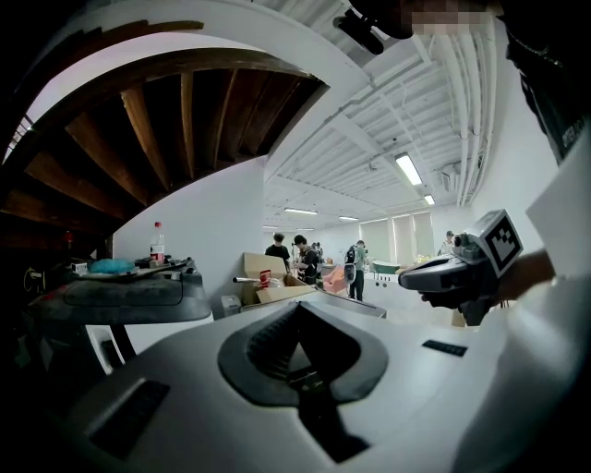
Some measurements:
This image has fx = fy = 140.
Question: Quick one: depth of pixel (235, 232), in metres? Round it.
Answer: 1.61 metres

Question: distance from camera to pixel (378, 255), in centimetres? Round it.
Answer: 555 centimetres

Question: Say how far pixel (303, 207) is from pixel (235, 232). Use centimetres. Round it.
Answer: 346 centimetres

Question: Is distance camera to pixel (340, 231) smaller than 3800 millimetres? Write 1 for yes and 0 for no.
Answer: 0

